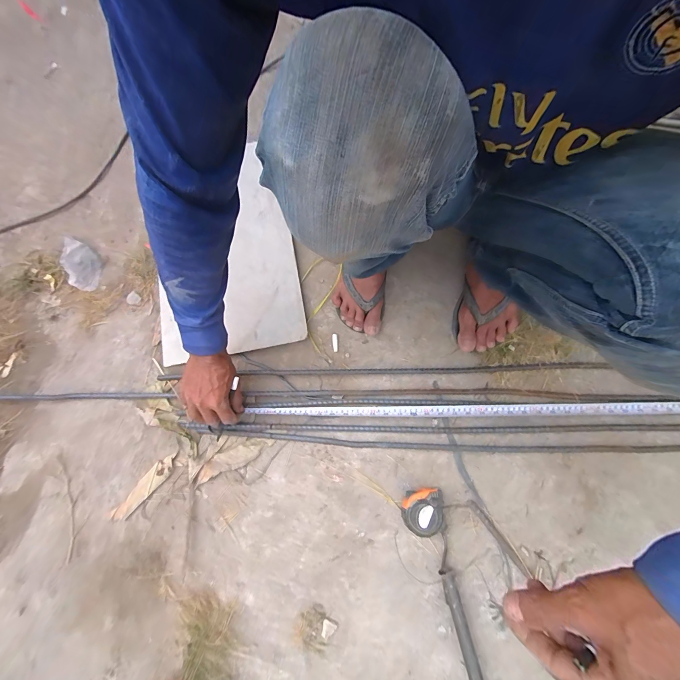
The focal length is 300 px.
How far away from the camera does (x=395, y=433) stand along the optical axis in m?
0.554

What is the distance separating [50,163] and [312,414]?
87.3cm

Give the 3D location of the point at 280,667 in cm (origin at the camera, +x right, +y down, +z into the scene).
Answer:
(-8.8, 48.2, 43.7)

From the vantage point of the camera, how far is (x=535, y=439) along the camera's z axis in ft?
1.744

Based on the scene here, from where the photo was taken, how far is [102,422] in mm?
562

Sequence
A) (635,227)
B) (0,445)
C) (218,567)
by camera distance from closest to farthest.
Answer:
1. (635,227)
2. (218,567)
3. (0,445)

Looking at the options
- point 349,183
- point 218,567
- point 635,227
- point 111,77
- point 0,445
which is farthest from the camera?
point 111,77

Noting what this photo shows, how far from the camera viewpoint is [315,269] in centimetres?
63.7

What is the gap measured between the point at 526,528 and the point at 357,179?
60.1cm

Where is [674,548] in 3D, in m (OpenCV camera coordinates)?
(0.218, 0.135, 0.193)

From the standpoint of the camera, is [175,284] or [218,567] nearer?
[175,284]

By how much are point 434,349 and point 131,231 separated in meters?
0.727

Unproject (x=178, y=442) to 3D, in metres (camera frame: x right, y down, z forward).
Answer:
(-0.297, 0.190, 0.547)

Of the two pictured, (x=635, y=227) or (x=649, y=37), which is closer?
(x=649, y=37)

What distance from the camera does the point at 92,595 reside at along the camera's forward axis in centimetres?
47.6

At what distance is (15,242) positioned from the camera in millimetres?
707

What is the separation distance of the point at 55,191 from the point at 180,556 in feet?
2.797

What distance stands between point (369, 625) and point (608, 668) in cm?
37.3

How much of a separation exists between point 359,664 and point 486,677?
180 mm

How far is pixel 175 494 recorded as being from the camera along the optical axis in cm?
52.4

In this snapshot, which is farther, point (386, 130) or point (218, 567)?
point (218, 567)

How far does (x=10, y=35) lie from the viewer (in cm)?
73.4

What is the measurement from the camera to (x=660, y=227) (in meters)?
0.209
